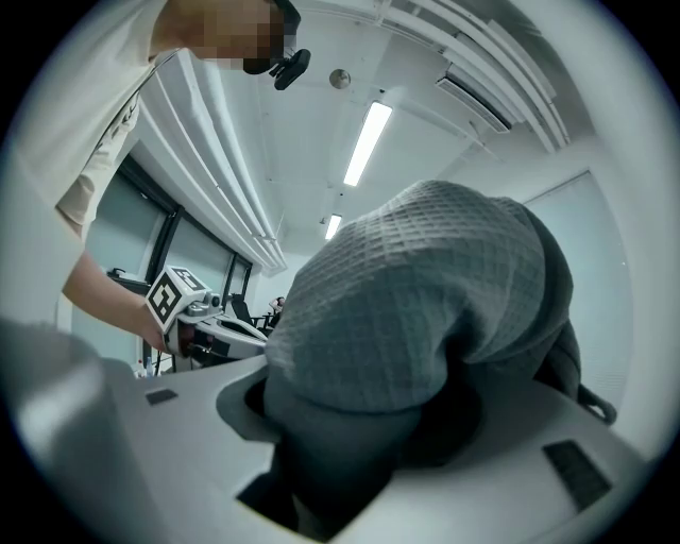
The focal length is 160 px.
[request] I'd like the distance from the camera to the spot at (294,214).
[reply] approx. 407 cm
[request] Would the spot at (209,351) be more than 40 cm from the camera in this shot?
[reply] nope
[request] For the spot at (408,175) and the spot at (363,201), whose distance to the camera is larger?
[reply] the spot at (363,201)
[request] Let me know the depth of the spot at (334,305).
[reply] approx. 6 cm
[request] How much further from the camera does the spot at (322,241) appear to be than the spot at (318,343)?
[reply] approx. 519 cm
